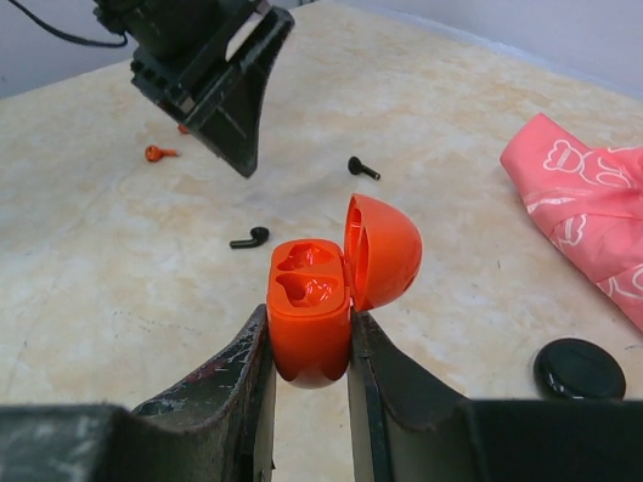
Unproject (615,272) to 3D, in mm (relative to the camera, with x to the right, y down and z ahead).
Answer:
(186, 20, 295)

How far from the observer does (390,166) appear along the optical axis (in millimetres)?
453

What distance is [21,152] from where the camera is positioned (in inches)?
19.64

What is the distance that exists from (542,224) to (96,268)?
34.4 cm

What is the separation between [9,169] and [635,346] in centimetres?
55.9

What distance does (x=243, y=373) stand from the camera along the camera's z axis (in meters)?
0.092

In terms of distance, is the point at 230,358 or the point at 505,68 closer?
the point at 230,358

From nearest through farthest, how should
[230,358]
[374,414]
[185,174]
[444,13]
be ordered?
[374,414], [230,358], [185,174], [444,13]

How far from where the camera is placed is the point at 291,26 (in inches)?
12.22

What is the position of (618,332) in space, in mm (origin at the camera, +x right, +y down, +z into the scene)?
(195, 60, 305)

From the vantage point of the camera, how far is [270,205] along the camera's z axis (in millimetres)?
416

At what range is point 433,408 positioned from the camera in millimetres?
72

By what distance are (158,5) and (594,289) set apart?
13.28 inches

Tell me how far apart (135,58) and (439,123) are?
0.311 meters

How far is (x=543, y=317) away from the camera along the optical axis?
0.316 meters

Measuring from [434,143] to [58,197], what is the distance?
14.21 inches

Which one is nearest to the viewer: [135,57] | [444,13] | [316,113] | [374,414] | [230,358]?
[374,414]

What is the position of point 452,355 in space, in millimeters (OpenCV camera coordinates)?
(83, 72, 298)

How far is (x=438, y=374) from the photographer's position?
0.288 m

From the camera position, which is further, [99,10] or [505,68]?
[505,68]

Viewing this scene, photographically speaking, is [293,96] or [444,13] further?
[444,13]

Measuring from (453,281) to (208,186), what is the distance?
0.236 meters

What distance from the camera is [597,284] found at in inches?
12.37
